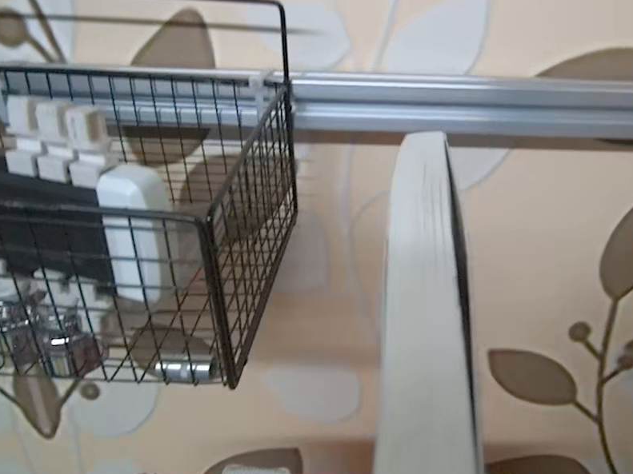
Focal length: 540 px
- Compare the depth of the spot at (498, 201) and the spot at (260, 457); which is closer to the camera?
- the spot at (498, 201)
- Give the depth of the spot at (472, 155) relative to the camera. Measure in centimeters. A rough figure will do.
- roughly 37 cm
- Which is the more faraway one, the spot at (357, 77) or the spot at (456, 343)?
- the spot at (357, 77)
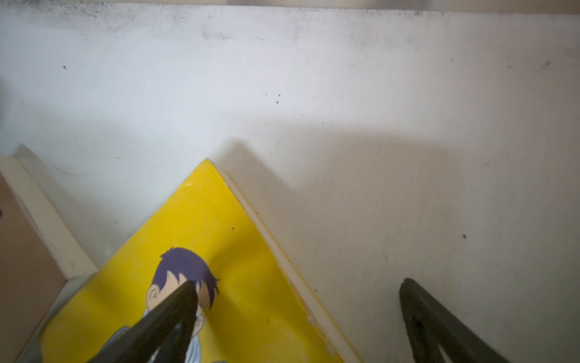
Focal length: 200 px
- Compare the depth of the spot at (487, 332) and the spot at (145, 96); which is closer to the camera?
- the spot at (487, 332)
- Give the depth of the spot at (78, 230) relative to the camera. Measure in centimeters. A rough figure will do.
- roughly 15 cm
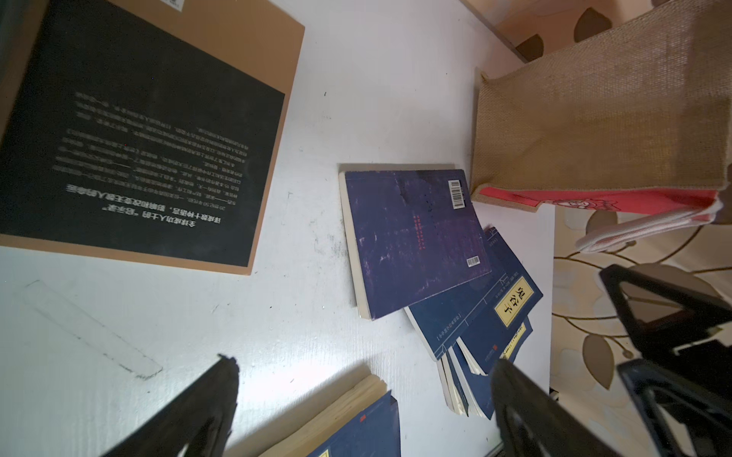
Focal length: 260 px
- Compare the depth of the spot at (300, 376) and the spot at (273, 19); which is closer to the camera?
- the spot at (273, 19)
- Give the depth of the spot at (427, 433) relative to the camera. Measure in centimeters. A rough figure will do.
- roughly 36 cm
